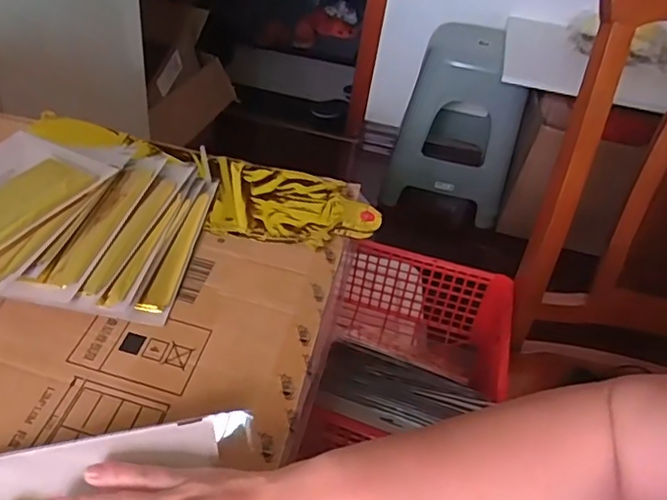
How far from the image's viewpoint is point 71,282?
0.428 metres

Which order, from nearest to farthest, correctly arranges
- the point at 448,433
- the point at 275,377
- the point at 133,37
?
the point at 448,433 → the point at 275,377 → the point at 133,37

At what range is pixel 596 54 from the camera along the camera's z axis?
2.749ft

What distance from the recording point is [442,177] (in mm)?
2022

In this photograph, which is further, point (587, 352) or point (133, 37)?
point (133, 37)

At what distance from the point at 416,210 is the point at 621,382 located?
5.829ft

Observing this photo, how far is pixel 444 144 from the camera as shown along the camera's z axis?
2442 mm

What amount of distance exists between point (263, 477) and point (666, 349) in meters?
0.893

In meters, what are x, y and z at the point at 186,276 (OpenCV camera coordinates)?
(-0.127, 0.023, 0.486)

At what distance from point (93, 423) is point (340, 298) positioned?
70.6 centimetres

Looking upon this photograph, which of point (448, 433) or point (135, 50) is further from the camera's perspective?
point (135, 50)

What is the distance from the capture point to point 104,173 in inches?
19.72

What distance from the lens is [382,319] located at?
3.408 feet

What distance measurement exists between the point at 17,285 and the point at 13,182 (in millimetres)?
129

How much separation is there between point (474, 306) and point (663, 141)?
36.3 cm

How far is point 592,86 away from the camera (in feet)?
2.828

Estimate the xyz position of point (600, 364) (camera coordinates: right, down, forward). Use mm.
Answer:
(443, 194, 1021)

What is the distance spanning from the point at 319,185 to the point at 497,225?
1.646m

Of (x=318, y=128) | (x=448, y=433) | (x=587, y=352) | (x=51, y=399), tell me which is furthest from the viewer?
(x=318, y=128)

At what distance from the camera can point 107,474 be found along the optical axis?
0.315m

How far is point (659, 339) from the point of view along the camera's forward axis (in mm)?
992

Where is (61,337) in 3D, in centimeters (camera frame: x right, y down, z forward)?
(-20.7, 6.7, 41.7)

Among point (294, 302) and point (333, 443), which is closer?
point (294, 302)
